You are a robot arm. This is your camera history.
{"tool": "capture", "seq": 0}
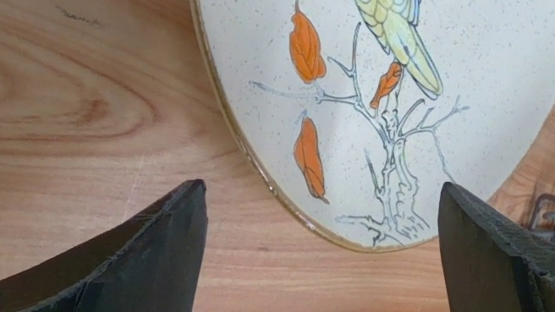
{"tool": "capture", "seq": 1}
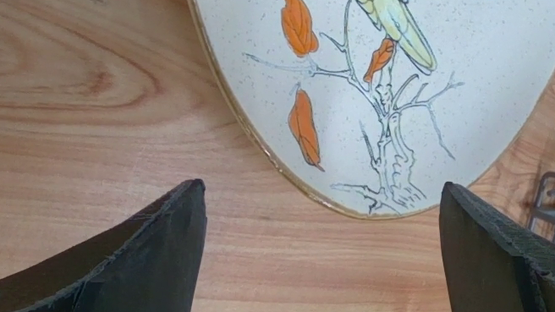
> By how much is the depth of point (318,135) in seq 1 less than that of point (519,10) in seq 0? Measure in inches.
1.3 inches.
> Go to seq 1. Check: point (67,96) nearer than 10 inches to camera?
Yep.
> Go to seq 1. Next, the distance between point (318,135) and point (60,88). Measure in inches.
3.6 inches.
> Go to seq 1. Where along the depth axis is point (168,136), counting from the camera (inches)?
7.9 inches.
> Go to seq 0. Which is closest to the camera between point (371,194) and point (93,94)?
Point (93,94).
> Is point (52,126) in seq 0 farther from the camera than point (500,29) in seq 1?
Nope.
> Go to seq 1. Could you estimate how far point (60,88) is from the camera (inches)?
7.0 inches.
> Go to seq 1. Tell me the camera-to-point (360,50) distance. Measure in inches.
8.7 inches.
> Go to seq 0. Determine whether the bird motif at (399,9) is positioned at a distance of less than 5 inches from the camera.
Nope.
